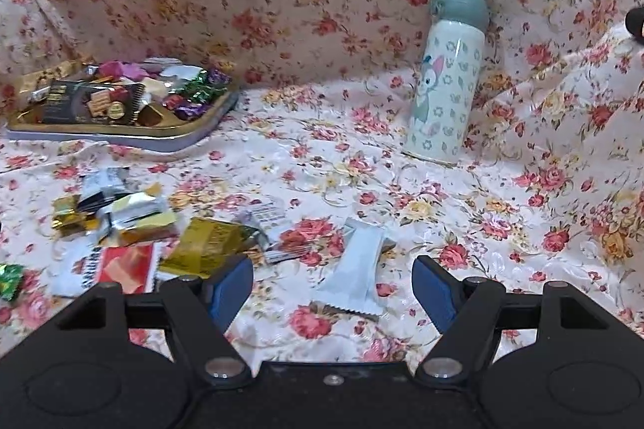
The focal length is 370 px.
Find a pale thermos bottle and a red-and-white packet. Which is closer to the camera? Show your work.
Pale thermos bottle: pixel (447, 83), depth ≈ 36.5 cm
Red-and-white packet: pixel (121, 268), depth ≈ 21.1 cm
Depths: 21.1 < 36.5
Answer: red-and-white packet
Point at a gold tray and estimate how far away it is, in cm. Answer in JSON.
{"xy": [138, 136], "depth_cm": 33.3}
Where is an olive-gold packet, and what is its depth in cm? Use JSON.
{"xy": [208, 245], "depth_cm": 22.2}
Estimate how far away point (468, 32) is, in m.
0.353
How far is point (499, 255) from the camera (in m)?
0.263
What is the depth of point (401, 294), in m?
0.230
